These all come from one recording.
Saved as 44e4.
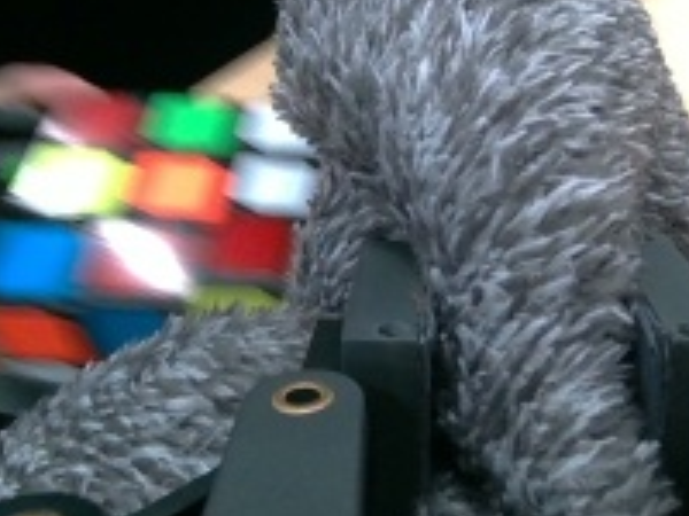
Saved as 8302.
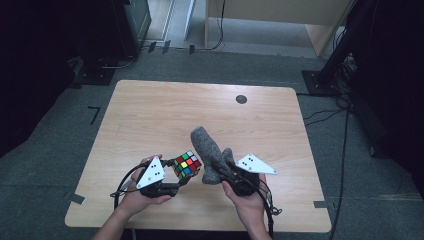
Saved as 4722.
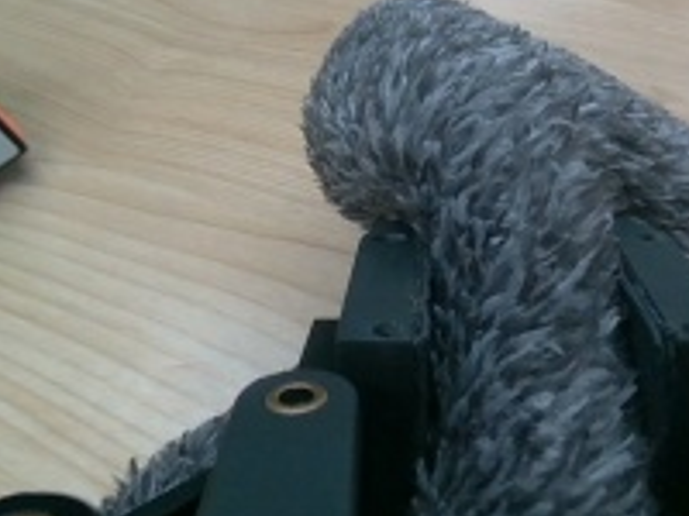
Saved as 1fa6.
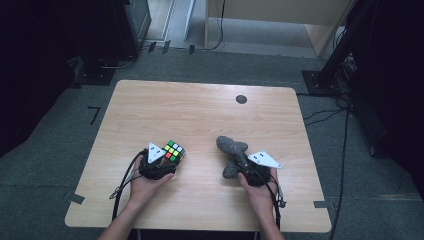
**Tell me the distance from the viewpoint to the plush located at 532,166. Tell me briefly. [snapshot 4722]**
0.09 metres, roughly.

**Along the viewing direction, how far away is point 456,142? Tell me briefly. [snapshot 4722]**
That's 0.09 metres.

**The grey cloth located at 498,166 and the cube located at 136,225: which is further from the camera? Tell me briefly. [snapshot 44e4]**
The cube lies farther out.

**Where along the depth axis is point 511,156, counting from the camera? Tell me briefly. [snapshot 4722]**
0.09 metres from the camera.

